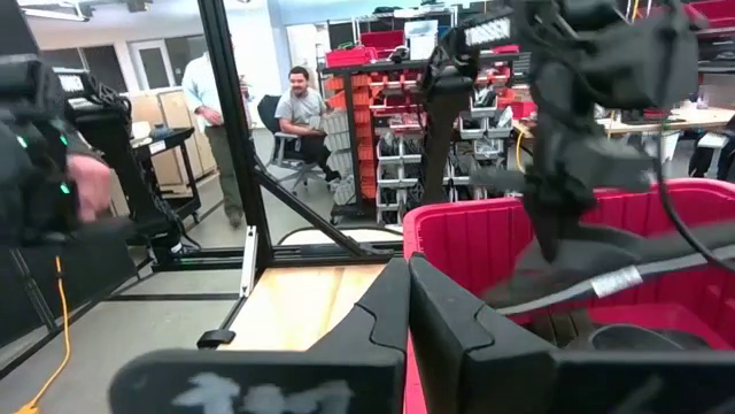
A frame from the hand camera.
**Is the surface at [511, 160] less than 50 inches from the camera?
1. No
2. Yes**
1

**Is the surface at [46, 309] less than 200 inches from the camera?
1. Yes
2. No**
1

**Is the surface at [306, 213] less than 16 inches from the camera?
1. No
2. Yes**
1

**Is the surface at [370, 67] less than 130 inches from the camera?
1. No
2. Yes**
2

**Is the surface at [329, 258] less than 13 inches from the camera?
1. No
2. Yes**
1

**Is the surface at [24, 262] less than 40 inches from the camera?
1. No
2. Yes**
1

